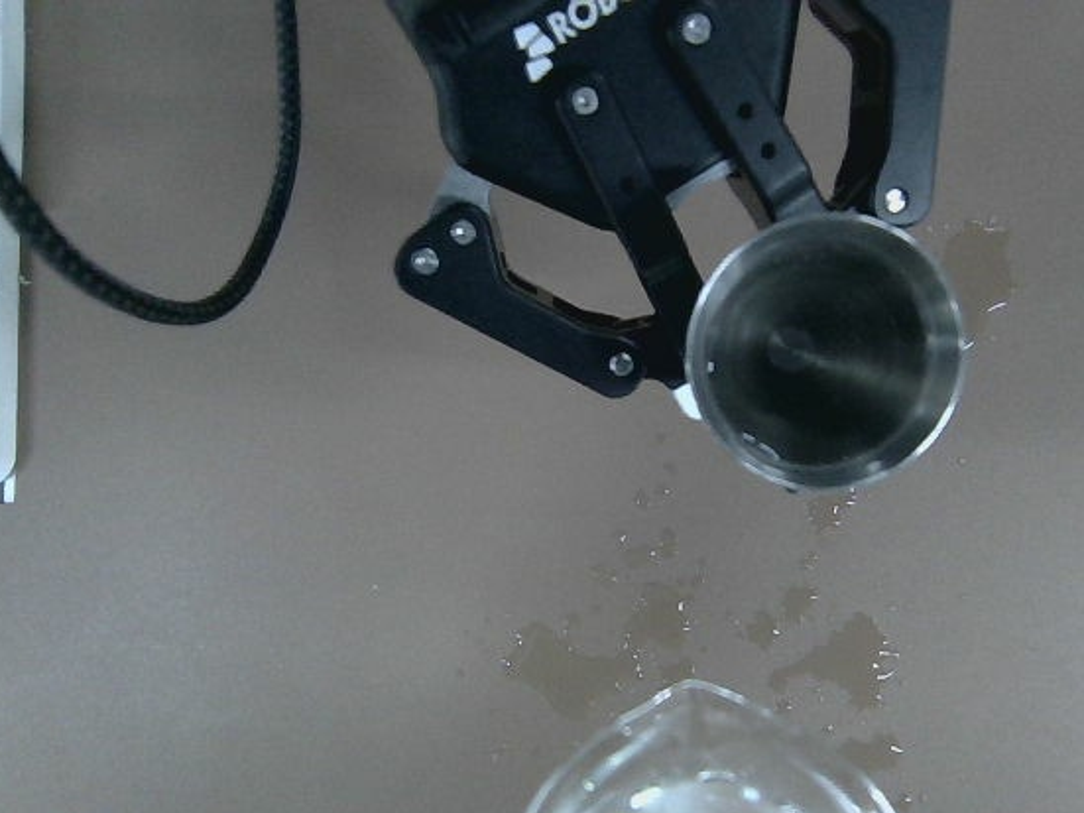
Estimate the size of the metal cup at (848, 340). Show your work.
True size ≈ 4.7 cm
Endpoints: (703, 413), (951, 289)
Size in pixels = √((951 - 703)² + (413 - 289)²) = 277 px
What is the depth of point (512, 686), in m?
0.429
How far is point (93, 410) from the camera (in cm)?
43.0
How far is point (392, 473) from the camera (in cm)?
42.4
